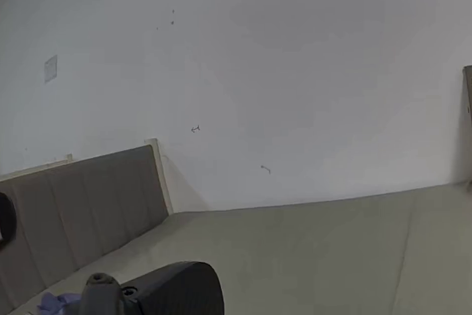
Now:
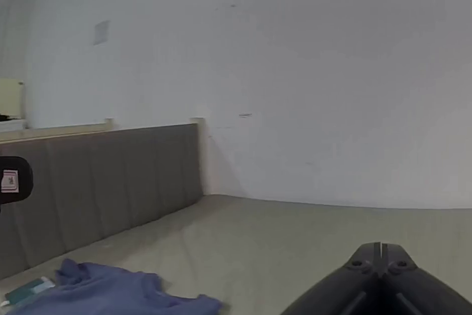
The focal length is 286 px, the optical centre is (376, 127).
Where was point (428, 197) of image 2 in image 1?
[382, 182]
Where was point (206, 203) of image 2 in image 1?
[170, 222]
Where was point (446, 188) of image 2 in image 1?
[398, 170]
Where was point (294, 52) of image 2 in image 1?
[232, 60]
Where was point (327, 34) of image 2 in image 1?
[262, 37]
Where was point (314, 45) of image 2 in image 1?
[251, 51]
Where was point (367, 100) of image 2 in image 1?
[308, 96]
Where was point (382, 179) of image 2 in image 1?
[334, 171]
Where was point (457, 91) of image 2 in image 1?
[394, 75]
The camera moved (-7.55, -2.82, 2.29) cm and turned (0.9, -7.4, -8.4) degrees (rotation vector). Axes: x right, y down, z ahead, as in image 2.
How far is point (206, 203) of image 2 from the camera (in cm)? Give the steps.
In image 1: (170, 222)
Lens distortion: too large to triangulate
Estimated depth ~ 112.7 cm
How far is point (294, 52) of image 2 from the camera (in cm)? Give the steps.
In image 1: (232, 60)
Lens distortion: too large to triangulate
Estimated depth ~ 120.6 cm
